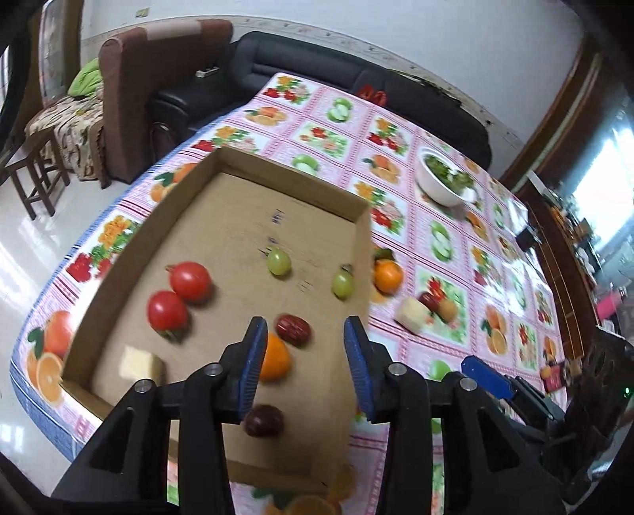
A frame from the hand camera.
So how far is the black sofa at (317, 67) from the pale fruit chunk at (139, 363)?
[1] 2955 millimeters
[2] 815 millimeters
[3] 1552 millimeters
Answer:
3
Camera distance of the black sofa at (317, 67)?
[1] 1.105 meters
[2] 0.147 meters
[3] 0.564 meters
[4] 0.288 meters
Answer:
1
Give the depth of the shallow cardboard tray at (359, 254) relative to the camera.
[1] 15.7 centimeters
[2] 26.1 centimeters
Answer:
2
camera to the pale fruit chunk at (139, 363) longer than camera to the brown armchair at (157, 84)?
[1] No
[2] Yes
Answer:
1
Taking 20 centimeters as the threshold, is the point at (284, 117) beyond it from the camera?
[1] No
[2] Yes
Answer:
2
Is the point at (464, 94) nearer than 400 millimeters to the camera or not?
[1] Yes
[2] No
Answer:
2
